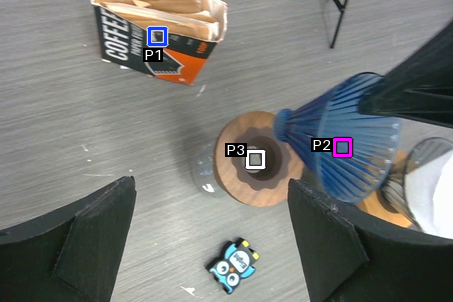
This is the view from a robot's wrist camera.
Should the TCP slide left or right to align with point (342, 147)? right
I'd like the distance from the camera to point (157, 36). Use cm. ~30.4 cm
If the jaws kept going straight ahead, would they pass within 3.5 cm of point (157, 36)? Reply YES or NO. NO
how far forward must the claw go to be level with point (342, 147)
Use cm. ~6.9 cm
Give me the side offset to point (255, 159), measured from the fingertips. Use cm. right 4.7 cm
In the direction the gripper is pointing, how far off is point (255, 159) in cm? ~11.1 cm
